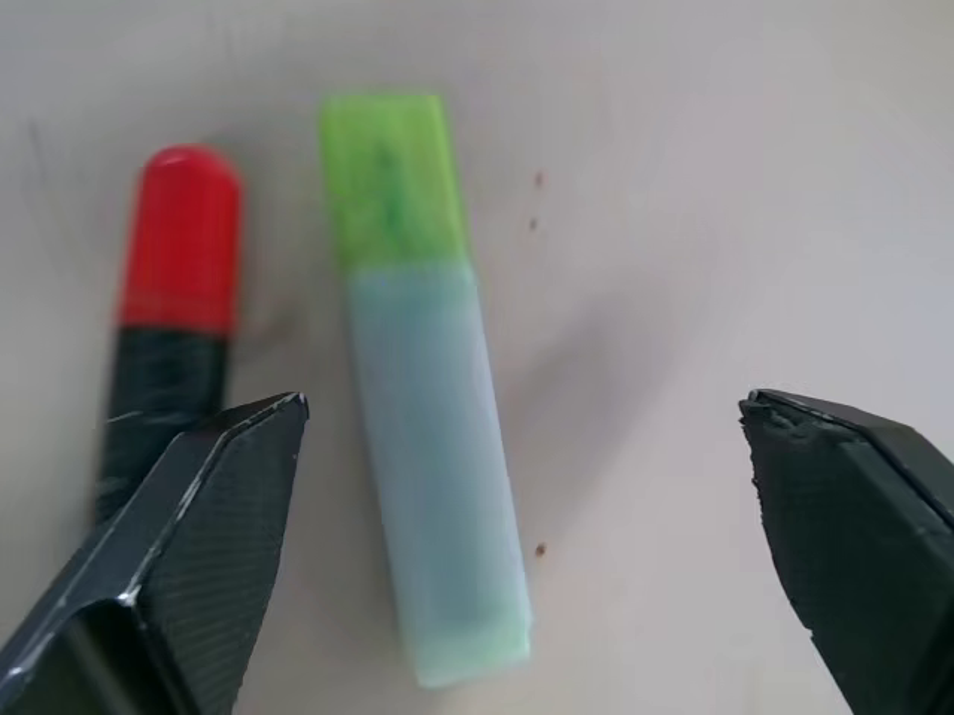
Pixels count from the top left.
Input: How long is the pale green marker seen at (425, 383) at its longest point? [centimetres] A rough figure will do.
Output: About 11 cm
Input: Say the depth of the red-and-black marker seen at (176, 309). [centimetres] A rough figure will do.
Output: About 10 cm
